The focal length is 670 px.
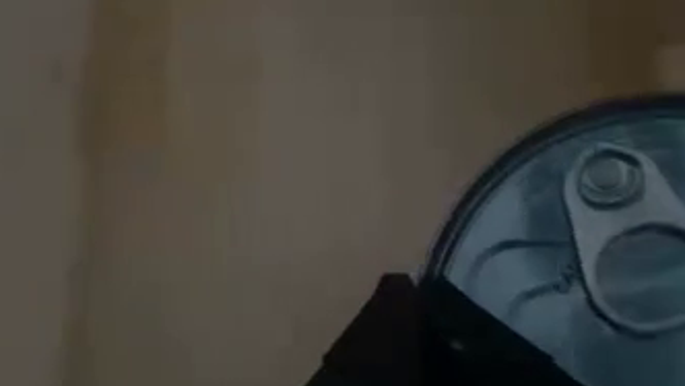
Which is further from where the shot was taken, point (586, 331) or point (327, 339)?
point (327, 339)

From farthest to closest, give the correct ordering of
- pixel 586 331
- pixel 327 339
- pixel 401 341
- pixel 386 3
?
pixel 386 3 > pixel 327 339 > pixel 586 331 > pixel 401 341

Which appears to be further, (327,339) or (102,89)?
(102,89)

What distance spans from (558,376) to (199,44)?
0.131 meters

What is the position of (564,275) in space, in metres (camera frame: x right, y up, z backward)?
(0.037, -0.014, -0.110)

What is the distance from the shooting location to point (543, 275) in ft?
0.364

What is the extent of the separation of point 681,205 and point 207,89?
4.39 inches

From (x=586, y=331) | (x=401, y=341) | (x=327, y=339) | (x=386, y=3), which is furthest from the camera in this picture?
(x=386, y=3)

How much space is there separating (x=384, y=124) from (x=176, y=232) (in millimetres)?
55

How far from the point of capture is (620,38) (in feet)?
0.500

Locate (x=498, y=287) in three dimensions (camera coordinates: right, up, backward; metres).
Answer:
(0.026, -0.016, -0.112)

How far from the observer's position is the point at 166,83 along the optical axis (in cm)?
17.1

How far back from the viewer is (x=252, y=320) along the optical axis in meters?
0.147

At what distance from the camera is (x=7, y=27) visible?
7.34 inches

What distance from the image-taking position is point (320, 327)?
0.144m

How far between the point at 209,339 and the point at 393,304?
6.8 cm

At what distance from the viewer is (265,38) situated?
0.170 meters

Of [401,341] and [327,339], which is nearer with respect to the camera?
[401,341]

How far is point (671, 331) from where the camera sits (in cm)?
10.4

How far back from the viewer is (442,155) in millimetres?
151

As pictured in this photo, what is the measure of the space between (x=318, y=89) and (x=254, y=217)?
35 mm

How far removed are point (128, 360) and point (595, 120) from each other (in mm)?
110

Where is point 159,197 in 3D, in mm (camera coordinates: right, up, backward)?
(-44, -1, -161)
